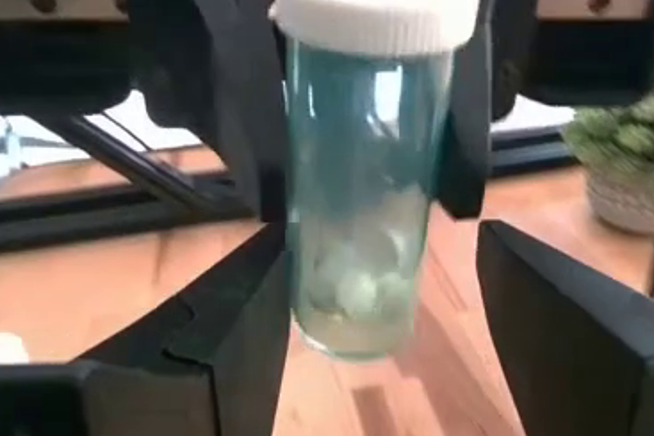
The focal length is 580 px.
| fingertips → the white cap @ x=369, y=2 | 5.3 centimeters. |
